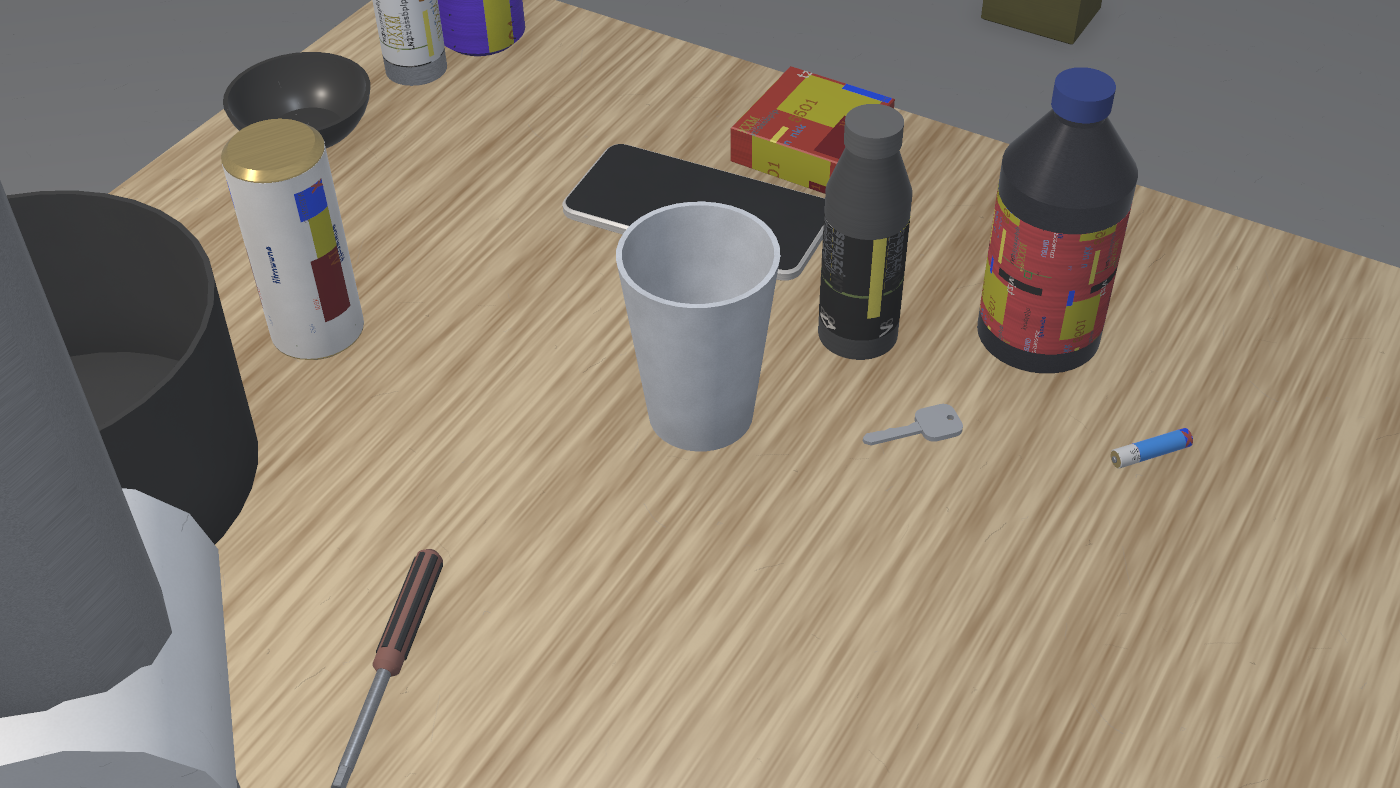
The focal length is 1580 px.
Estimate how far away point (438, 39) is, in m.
1.08
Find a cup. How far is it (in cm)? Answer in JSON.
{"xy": [699, 341], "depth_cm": 77.5}
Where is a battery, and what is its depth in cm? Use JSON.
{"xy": [1151, 448], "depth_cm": 83.0}
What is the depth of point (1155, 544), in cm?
79.6
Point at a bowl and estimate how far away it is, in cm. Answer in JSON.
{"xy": [301, 93], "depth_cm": 106.7}
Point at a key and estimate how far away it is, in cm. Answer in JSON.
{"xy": [923, 424], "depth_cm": 85.2}
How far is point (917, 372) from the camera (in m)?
0.89
